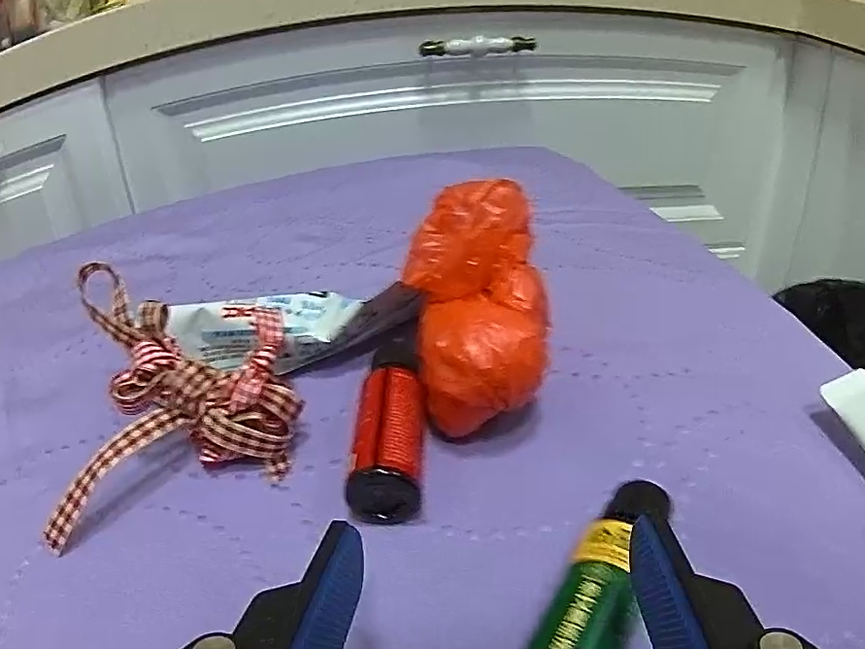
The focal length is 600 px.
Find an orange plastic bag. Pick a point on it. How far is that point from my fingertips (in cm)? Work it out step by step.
Where the fingertips would meet: at (493, 540), depth ~ 13.1 cm
Orange plastic bag: at (483, 330), depth ~ 18.8 cm
Ahead = object depth - fingertip depth = 18.8 - 13.1 = 5.7 cm
Right of the fingertips ~ -0.3 cm
Down from the fingertips ~ -5.2 cm
Distance = sqrt(ahead**2 + right**2 + down**2) = sqrt(5.7**2 + (-0.3)**2 + (-5.2)**2) = 7.7 cm
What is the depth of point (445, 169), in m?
0.413
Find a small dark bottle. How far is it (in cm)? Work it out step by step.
Position in the image: (391, 409)
Edge pixels: (356, 428), (424, 431)
Size in pixels = sqrt((424 - 356)**2 + (431 - 428)**2) = 68 px
Actual size ~ 2.1 cm
Depth = focal length * actual size / size in pixels = 600 * 2.1 / 68 = 18.5 cm
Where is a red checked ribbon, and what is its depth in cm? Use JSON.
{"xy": [241, 413], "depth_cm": 18.5}
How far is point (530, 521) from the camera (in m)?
0.179
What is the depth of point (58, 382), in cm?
23.4
